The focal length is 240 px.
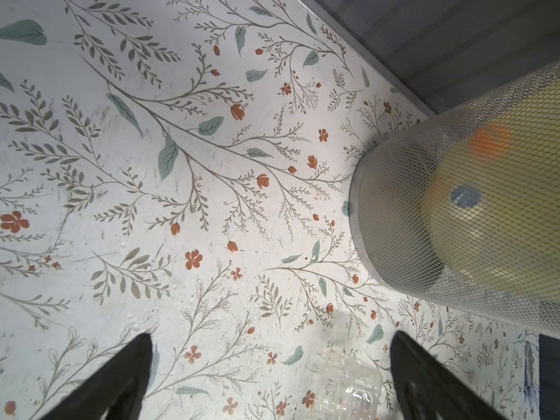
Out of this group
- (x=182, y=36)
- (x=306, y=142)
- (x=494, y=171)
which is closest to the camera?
(x=494, y=171)

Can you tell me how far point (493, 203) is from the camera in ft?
0.669

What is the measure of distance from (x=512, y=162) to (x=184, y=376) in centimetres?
31.3

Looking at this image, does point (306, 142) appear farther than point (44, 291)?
Yes

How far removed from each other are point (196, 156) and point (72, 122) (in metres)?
0.097

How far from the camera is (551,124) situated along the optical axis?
0.558 ft

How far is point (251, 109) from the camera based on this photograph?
26.4 cm

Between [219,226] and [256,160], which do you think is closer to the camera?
[219,226]

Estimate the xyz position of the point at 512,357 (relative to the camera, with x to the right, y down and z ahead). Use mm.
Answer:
(475, 284, 515)

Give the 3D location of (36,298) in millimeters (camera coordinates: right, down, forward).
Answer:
(-176, 59, 165)

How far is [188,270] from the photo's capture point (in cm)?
21.8

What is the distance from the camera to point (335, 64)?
1.098 feet

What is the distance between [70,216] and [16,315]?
0.070m

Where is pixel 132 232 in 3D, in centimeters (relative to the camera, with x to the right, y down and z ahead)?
(-12.5, 1.8, 19.8)

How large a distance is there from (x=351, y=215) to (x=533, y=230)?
15.9 cm

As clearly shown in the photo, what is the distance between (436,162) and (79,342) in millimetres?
344

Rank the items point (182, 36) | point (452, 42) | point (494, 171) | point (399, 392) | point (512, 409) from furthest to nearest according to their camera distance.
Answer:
point (512, 409), point (452, 42), point (182, 36), point (494, 171), point (399, 392)

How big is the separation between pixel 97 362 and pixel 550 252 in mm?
344

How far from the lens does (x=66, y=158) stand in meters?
0.180

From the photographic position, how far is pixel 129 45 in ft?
0.683

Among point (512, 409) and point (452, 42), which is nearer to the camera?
point (452, 42)

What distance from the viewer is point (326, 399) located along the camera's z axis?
0.923 ft

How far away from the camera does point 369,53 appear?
0.397 m
